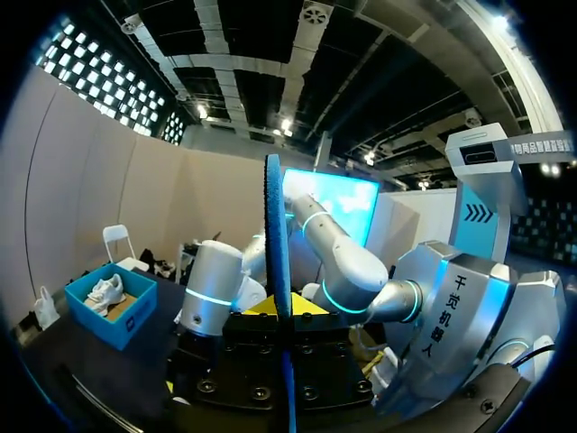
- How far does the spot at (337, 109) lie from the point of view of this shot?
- Close to 18 feet.
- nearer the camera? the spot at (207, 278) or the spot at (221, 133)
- Going with the spot at (207, 278).
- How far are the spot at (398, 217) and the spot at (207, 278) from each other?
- That's roughly 9 feet.
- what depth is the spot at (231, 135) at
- Roughly 27 feet from the viewpoint.
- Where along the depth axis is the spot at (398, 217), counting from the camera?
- Looks like 8 feet.
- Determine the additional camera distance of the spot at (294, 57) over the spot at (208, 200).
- Roughly 4 feet.
